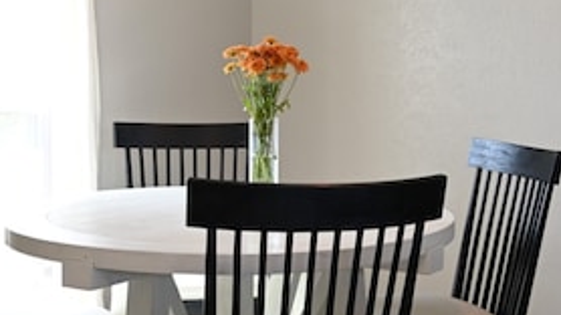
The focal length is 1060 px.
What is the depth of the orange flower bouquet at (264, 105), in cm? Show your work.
Opposite edges: (237, 45), (273, 181)
Actual size ≈ 38.6 cm
Size in pixels = √((273 − 237)² + (181 − 45)²) = 141 px
Distance = focal length × actual size ÷ size in pixels = 1060 × 38.6 ÷ 141 = 290.2 cm
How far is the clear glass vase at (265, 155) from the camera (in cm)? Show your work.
Opposite edges: (277, 117), (276, 182)
Actual size ≈ 18.1 cm
Size in pixels = √((277 − 276)² + (182 − 117)²) = 65 px
Distance = focal length × actual size ÷ size in pixels = 1060 × 18.1 ÷ 65 = 295.2 cm
